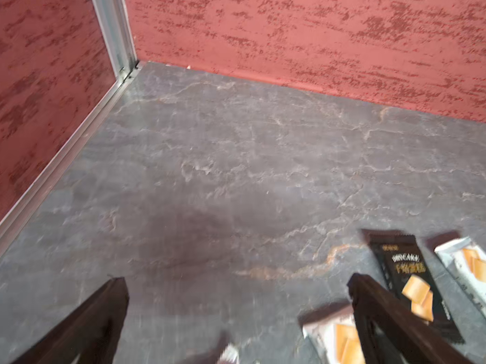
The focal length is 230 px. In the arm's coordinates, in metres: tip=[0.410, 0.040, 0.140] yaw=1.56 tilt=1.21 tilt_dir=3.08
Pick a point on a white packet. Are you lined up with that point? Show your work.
White packet: at (334, 339)
Where the gripper would land, going straight down: (221, 334)
Offset right in the image ≈ 0.087 m
Offset up in the image ≈ -0.005 m
Image right, in the arm's axes = (cos(yaw), sin(yaw)) = (cos(1.56), sin(1.56)) = (0.011, 1.000)
Image up, in the arm's axes = (-sin(yaw), cos(yaw)) = (-1.000, 0.011)
Move = offset right · image right + offset up · image up = 0.087 · (0.011, 1.000) + (-0.005) · (-1.000, 0.011) = (0.006, 0.087) m
Goal = tip + move = (0.410, 0.040) + (0.006, 0.087) = (0.416, 0.127) m
Distance to move = √(0.006² + 0.087²) = 0.087 m
Lined up (within 0.02 m)? 0.087 ≥ 0.02, so no
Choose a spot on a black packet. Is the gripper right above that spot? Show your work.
Black packet: at (413, 280)
Where the gripper would land, going straight down: (221, 334)
Offset right in the image ≈ 0.177 m
Offset up in the image ≈ 0.038 m
Image right, in the arm's axes = (cos(yaw), sin(yaw)) = (cos(1.56), sin(1.56)) = (0.011, 1.000)
Image up, in the arm's axes = (-sin(yaw), cos(yaw)) = (-1.000, 0.011)
Move = offset right · image right + offset up · image up = 0.177 · (0.011, 1.000) + 0.038 · (-1.000, 0.011) = (-0.036, 0.177) m
Goal = tip + move = (0.410, 0.040) + (-0.036, 0.177) = (0.374, 0.217) m
Distance to move = √((-0.036)² + 0.177²) = 0.181 m
Lined up (within 0.02 m)? 0.181 ≥ 0.02, so no
